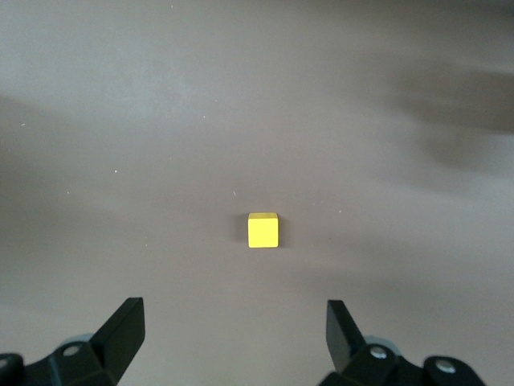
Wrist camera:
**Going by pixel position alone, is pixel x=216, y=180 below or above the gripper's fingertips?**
Above.

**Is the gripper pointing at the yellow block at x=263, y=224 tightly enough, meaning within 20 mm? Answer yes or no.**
No.

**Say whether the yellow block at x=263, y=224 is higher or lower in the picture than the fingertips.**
Higher.

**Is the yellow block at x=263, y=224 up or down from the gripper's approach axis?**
Down.

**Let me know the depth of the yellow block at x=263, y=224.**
Approximately 522 mm.

